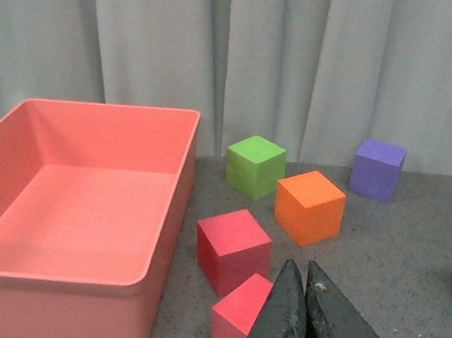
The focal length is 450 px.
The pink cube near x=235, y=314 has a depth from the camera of 0.38 m.
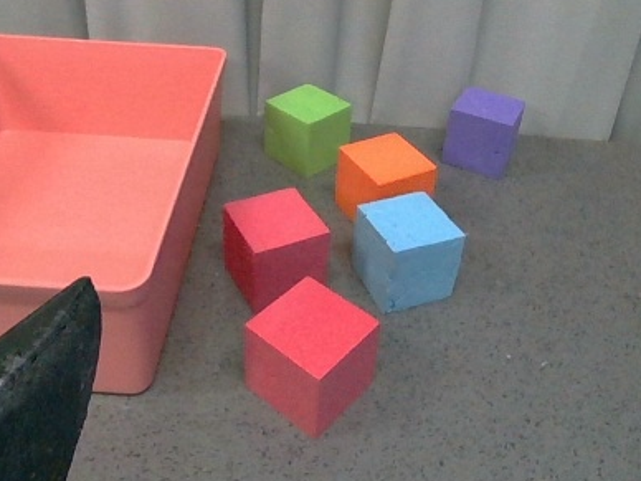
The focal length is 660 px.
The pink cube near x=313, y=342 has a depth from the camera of 0.39 m.
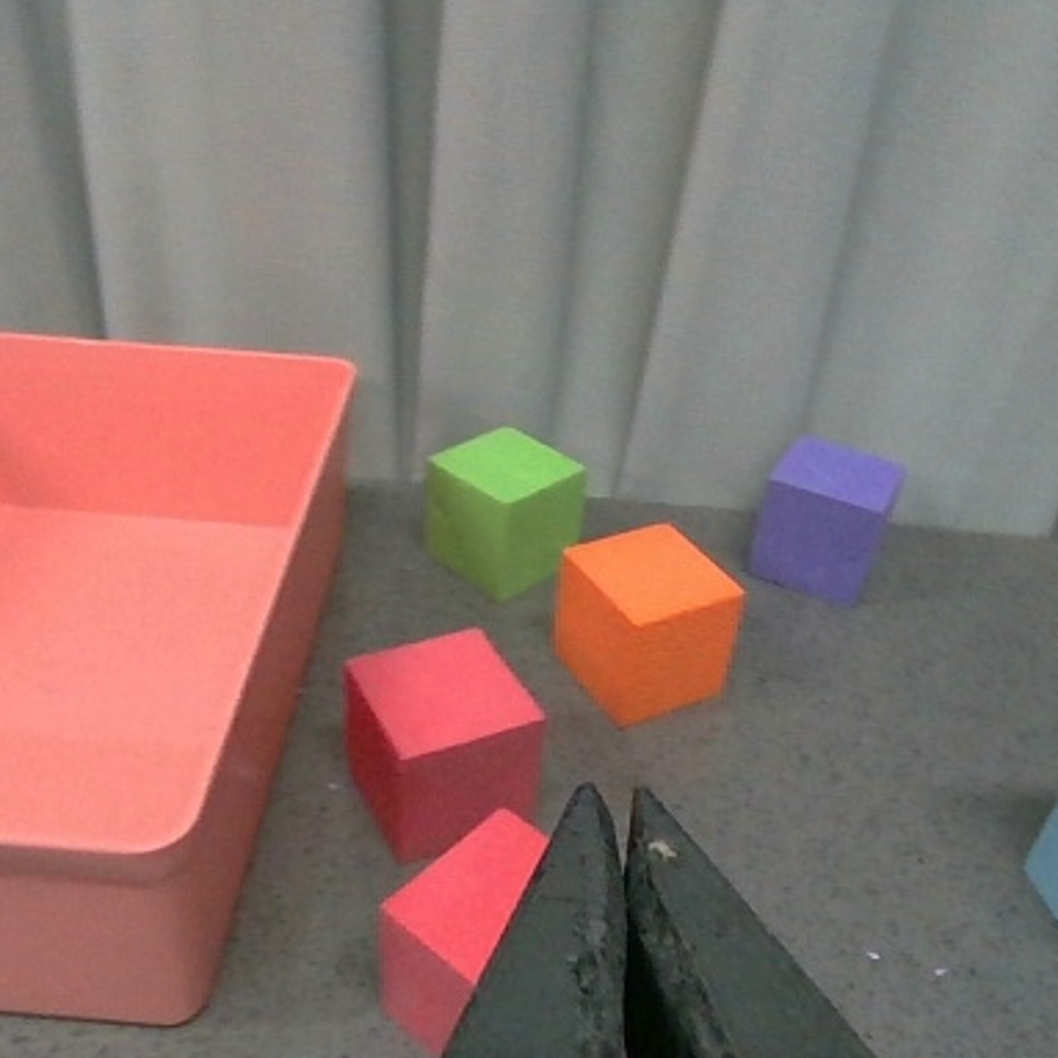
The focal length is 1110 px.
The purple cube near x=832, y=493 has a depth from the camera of 0.57 m.
